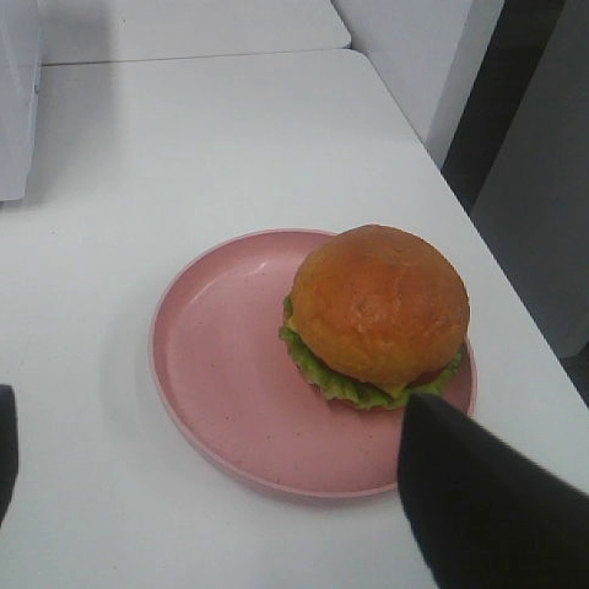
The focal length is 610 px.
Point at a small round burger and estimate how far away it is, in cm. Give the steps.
Pixel: (376, 313)
Opposite edges: (283, 305), (466, 329)
Size in the image = √((466 - 283)² + (329 - 305)²) = 185 px
Physical size ≈ 10.2 cm
Distance from the camera = focal length · physical size / size in the image = 610 · 10.2 / 185 = 33.6 cm
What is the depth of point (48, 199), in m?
0.512
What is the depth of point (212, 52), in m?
0.677
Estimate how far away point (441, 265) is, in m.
0.329
